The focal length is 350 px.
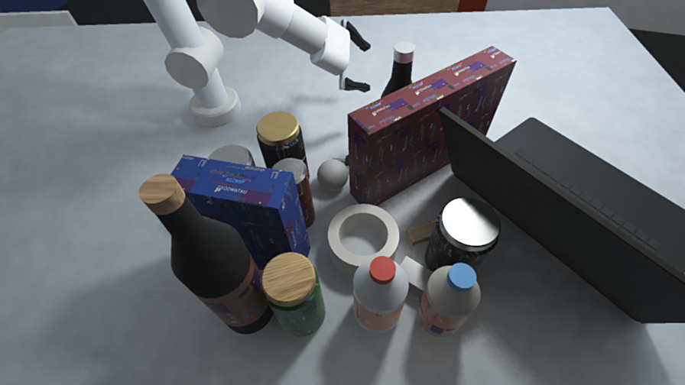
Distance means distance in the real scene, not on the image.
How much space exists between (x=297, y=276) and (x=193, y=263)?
0.117 meters

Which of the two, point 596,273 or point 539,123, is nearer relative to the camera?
point 596,273

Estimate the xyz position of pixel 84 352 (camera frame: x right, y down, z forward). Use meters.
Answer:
(-0.366, 0.227, 0.499)

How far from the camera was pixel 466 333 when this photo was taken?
0.497m

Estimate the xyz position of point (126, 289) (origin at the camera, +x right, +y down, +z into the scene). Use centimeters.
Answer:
(-33.9, 15.3, 55.2)

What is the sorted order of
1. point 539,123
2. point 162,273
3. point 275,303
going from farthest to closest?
point 539,123
point 162,273
point 275,303

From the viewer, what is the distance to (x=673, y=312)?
384 millimetres

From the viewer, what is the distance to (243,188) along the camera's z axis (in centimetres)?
41.1

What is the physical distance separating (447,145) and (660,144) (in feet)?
1.564

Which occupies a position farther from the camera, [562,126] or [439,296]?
[562,126]

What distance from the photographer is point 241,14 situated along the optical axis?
0.455 m

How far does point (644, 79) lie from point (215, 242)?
3.247 ft

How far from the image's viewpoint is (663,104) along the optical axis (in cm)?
75.8

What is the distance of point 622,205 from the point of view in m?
0.598

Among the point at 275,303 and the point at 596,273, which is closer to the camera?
the point at 275,303

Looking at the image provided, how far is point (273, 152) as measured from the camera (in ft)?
1.824

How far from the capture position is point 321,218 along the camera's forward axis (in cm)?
61.7

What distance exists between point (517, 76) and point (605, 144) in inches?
9.81

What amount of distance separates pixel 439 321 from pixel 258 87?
0.656 m

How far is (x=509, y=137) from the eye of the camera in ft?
2.293

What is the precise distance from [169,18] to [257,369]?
0.573 m

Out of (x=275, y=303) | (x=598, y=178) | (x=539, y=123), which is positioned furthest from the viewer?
(x=539, y=123)

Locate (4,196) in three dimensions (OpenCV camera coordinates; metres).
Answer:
(-0.644, 0.008, 0.671)
